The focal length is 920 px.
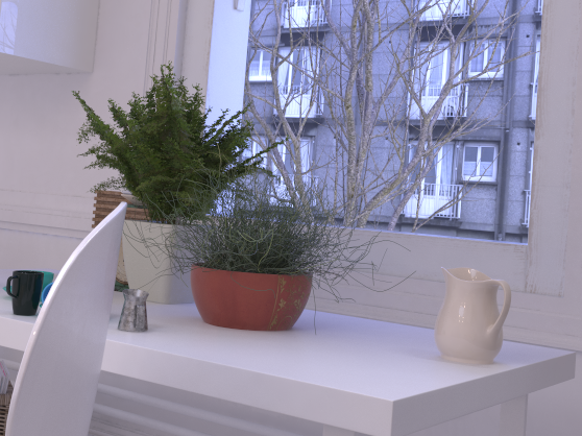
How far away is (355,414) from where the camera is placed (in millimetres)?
1229

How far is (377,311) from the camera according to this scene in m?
2.36

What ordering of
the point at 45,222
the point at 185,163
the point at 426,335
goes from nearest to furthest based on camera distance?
the point at 426,335 < the point at 185,163 < the point at 45,222

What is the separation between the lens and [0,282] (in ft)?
7.22

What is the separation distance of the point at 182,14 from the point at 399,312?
1.16m

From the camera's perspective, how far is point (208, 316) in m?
1.75

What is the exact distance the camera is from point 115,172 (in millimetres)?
2915

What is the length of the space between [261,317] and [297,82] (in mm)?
5012

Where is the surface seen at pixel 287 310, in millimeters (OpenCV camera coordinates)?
(-7, 170, 1735)

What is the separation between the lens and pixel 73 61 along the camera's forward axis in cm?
292

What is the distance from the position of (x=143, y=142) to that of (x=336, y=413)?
0.95 m

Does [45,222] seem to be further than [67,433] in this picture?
Yes

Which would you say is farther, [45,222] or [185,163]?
[45,222]

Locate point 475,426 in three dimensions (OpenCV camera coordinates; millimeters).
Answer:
(430, 484, 2214)

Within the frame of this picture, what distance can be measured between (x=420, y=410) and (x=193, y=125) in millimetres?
987

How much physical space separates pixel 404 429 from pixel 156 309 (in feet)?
2.70

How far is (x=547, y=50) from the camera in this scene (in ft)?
7.12

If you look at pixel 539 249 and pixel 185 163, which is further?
pixel 539 249

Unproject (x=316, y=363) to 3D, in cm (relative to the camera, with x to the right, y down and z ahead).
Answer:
(4, 22, 143)

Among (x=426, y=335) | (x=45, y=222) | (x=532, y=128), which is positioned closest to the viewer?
(x=426, y=335)

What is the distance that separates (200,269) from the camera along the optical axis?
1.74 m

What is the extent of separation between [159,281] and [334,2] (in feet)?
15.6

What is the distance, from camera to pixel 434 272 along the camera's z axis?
232cm
